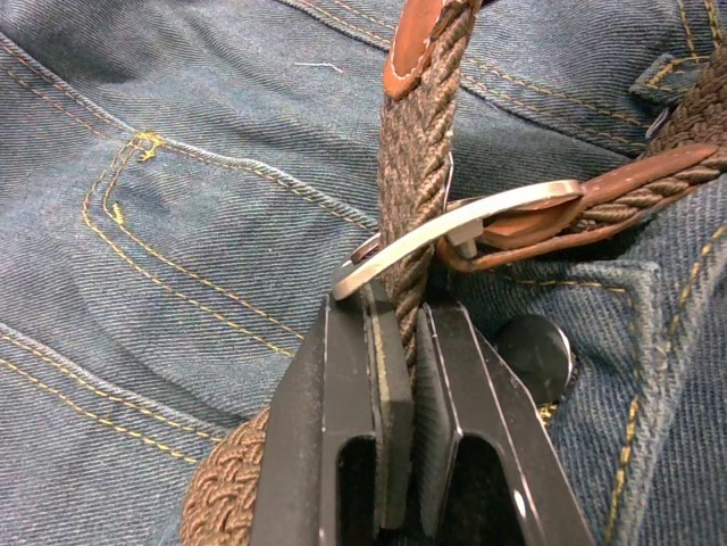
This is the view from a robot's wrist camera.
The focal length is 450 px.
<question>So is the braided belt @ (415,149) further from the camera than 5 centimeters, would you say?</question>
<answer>Yes.</answer>
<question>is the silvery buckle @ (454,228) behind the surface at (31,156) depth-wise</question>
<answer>No.</answer>
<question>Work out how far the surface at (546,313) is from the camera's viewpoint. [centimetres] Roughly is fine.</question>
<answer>8</answer>
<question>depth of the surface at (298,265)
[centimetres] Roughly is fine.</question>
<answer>11</answer>
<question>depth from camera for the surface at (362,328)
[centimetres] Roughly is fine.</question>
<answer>7</answer>
